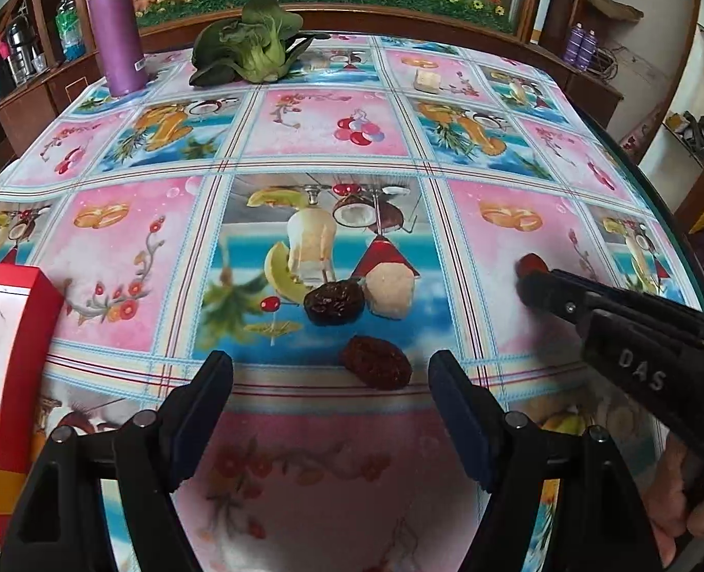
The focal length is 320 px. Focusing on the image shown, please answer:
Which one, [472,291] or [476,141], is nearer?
[472,291]

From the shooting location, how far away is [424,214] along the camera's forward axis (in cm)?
18.5

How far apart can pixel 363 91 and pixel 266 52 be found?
110mm

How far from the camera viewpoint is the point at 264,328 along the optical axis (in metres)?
0.137

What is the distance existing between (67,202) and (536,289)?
1.090 feet

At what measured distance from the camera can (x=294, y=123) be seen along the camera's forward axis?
0.761 ft

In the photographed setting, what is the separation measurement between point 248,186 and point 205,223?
38mm

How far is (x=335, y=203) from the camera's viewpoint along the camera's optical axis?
0.599 feet

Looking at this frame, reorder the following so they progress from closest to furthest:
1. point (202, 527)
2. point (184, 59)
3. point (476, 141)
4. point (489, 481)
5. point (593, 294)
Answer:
point (489, 481)
point (202, 527)
point (593, 294)
point (476, 141)
point (184, 59)

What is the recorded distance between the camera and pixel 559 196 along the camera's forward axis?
0.717ft

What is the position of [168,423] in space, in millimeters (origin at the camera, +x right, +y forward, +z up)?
(-46, 65, -36)

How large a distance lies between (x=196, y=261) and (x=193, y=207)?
43mm

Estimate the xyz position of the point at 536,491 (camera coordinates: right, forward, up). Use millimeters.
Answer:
(40, 47, -43)

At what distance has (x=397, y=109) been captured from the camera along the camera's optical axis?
10.28 inches

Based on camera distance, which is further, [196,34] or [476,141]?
[196,34]

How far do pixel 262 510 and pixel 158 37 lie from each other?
1.341m

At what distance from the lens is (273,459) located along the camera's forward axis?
107 mm

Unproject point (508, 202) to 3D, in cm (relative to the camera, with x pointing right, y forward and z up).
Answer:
(11.4, 20.3, 5.9)

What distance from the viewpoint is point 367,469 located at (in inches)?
4.27

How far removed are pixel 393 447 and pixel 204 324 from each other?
99 mm

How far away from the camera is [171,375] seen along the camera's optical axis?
11.9 cm

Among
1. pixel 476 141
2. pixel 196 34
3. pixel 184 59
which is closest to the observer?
pixel 476 141

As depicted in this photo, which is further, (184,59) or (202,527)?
(184,59)
